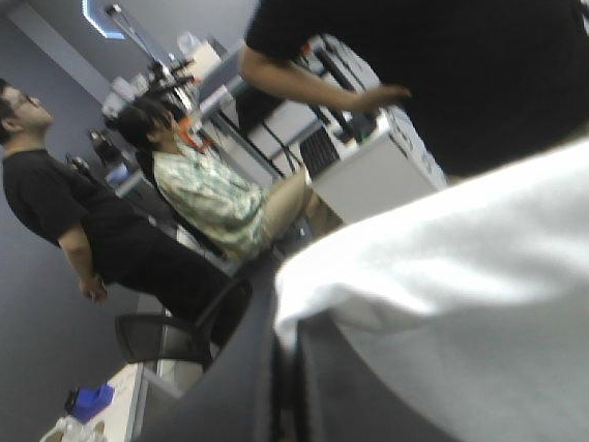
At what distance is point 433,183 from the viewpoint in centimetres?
205.1

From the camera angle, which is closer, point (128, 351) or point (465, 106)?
point (465, 106)

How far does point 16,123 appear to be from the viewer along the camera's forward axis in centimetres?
167.7

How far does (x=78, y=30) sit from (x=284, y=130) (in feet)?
10.985

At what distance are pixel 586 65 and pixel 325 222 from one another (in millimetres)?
1882

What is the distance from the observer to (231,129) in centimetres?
280.2

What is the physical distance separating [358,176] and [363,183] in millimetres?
42

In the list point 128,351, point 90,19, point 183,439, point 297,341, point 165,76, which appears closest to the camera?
point 183,439

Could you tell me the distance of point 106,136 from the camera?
3.562 meters

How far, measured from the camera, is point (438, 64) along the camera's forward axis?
0.836 meters

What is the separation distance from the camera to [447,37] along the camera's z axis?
806 millimetres

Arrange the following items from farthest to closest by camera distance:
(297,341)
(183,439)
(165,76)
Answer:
(165,76)
(297,341)
(183,439)

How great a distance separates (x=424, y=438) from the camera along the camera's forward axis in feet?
0.214

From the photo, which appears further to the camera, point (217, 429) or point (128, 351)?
point (128, 351)

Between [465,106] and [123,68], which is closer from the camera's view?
[465,106]

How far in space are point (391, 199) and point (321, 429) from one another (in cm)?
209.2

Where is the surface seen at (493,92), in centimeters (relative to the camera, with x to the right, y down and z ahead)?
(33.0, -21.4, 85.4)

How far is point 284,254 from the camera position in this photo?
302.8 centimetres

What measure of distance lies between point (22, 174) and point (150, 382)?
93.9 centimetres

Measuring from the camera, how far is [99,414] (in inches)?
77.98

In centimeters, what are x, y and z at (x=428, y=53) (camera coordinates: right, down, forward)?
(21.7, -27.4, 82.9)

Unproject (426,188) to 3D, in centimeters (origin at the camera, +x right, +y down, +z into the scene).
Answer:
(53.1, -13.0, 206.7)

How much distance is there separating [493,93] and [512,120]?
0.061m
